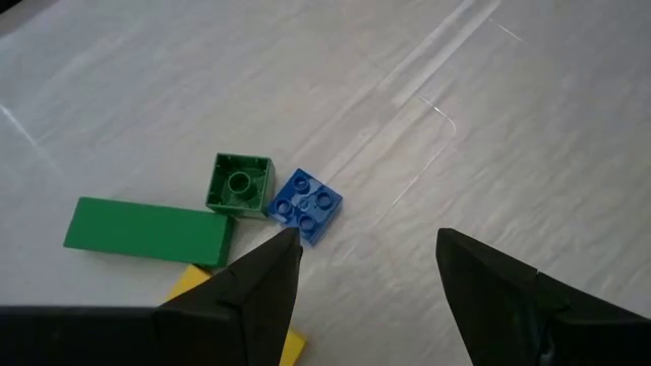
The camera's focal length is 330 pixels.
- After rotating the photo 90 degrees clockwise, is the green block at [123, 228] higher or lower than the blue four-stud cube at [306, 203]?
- higher
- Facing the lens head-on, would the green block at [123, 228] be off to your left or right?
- right
